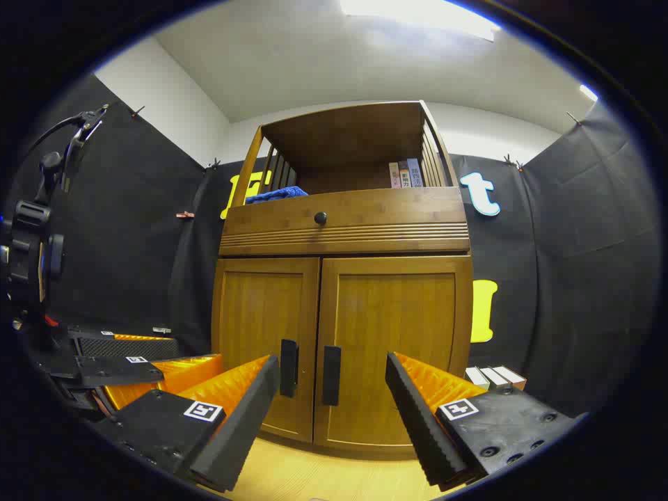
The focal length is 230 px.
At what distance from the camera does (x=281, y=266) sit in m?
0.448

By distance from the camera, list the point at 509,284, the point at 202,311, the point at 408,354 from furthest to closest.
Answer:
1. the point at 202,311
2. the point at 509,284
3. the point at 408,354

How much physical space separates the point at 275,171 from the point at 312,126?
0.873 feet

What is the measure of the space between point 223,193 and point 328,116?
78.6cm

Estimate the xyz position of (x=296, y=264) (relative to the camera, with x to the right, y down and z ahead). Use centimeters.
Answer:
(-7.5, 3.1, 44.1)

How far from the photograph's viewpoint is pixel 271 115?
5.850ft

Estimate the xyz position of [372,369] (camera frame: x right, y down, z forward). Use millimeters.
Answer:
(69, 239, 338)

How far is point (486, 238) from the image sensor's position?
33.24 inches

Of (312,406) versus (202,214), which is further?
(202,214)

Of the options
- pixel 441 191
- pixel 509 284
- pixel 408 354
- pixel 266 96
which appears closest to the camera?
pixel 408 354

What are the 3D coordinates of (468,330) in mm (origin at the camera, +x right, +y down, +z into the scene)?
(227, 151, 302)

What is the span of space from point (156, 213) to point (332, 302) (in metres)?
1.036

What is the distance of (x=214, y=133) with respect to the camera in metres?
1.634

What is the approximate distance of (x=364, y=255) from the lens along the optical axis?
41.6 cm

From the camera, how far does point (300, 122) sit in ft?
2.278

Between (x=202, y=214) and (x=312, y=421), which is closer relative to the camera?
(x=312, y=421)

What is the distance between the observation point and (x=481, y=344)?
736 millimetres

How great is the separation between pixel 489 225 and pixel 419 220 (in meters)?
0.730

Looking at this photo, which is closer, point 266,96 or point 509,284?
point 509,284

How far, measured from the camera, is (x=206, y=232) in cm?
106.3

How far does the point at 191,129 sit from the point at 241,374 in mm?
2092

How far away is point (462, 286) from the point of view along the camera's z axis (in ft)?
1.085

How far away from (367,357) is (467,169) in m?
1.156
